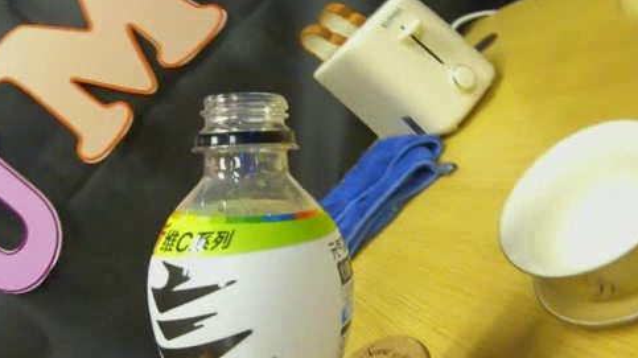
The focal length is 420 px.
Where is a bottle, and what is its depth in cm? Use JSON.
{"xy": [251, 276], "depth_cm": 9.1}
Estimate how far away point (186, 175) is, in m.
0.68
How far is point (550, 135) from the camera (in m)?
0.26
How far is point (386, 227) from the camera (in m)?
0.39
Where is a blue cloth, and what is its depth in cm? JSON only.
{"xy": [398, 168], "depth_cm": 42.1}
